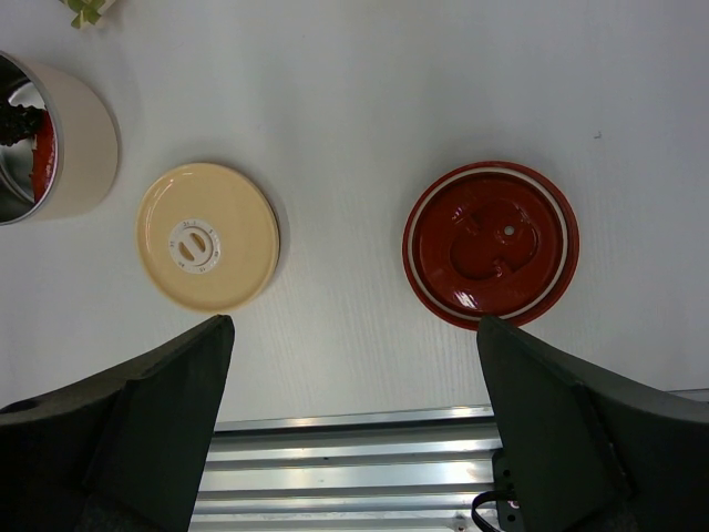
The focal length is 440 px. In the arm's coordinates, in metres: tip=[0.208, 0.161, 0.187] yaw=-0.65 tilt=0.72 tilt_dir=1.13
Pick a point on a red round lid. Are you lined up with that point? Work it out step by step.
Red round lid: at (491, 235)
Where the gripper would land if lowered vertically: (399, 258)
Error right in the picture ≈ 0.064 m
Error up in the picture ≈ 0.018 m
Picture right, in the arm's axes = (cos(yaw), sin(yaw)) = (cos(-0.65), sin(-0.65)) = (0.796, -0.605)
Picture up, in the arm's axes = (-sin(yaw), cos(yaw)) = (0.605, 0.796)
Move = error right × picture right + error up × picture up = 0.064 × (0.796, -0.605) + 0.018 × (0.605, 0.796) = (0.062, -0.024) m
Target = tip + move = (0.208, 0.161) + (0.062, -0.024) = (0.270, 0.137) m
Length of the move = √(0.062² + (-0.024)²) = 0.066 m
Lined up (within 0.02 m)? 0.066 ≥ 0.02, so no
